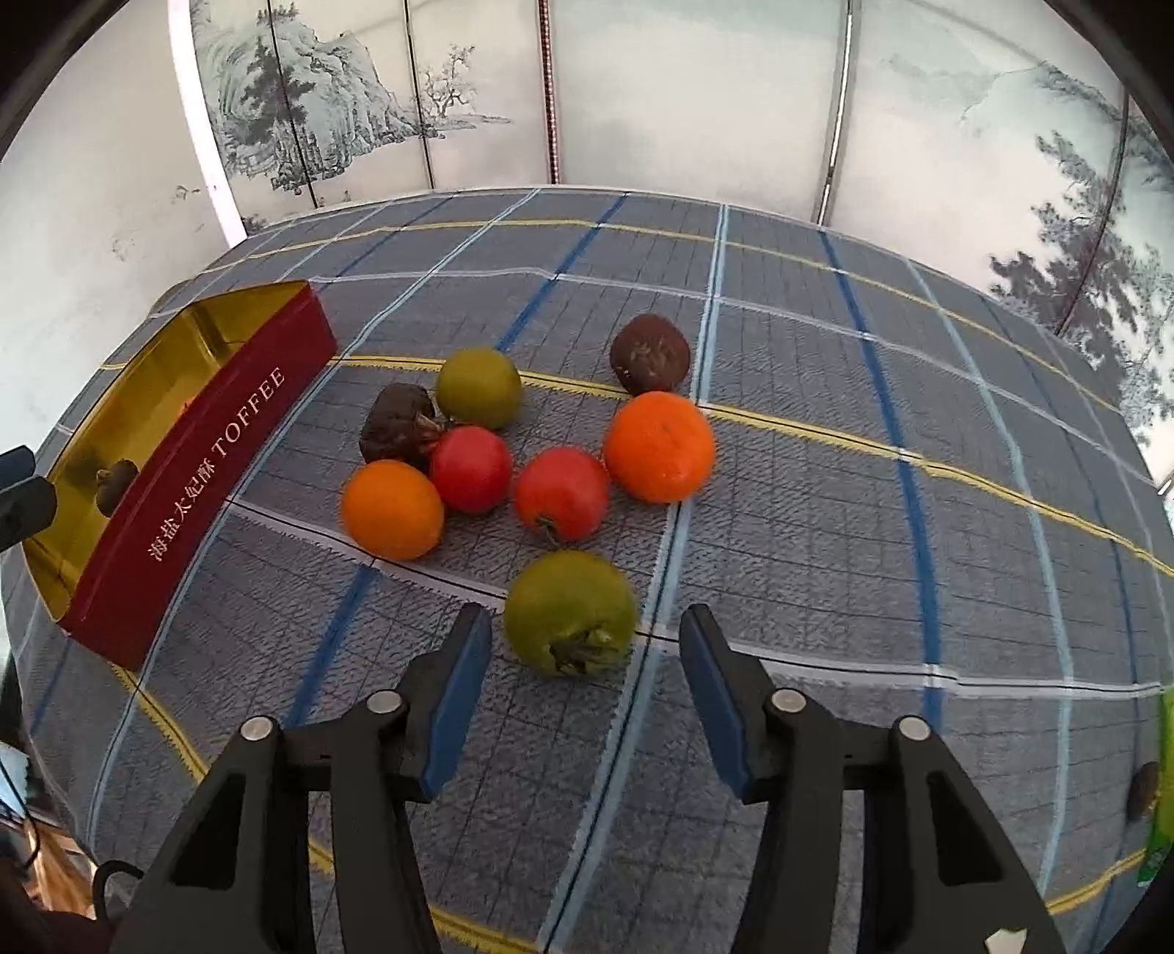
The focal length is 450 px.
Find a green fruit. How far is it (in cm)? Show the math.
Location: (569, 607)
Endpoints: (504, 612), (636, 612)
Apparent size = 636 - 504 = 132 px
True size ≈ 3.4 cm
Depth = focal length × true size / apparent size = 450 × 3.4 / 132 = 11.6 cm
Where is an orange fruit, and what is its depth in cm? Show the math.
Location: (658, 445)
Endpoints: (620, 408), (699, 487)
Apparent size = √((699 - 620)² + (487 - 408)²) = 112 px
True size ≈ 3.9 cm
Depth = focal length × true size / apparent size = 450 × 3.9 / 112 = 15.7 cm
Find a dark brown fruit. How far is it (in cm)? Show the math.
Location: (650, 356)
Endpoints: (622, 329), (677, 385)
Apparent size = √((677 - 622)² + (385 - 329)²) = 78 px
True size ≈ 3.5 cm
Depth = focal length × true size / apparent size = 450 × 3.5 / 78 = 20.2 cm
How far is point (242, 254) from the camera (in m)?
0.44
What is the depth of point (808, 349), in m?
0.23
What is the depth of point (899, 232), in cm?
51.5
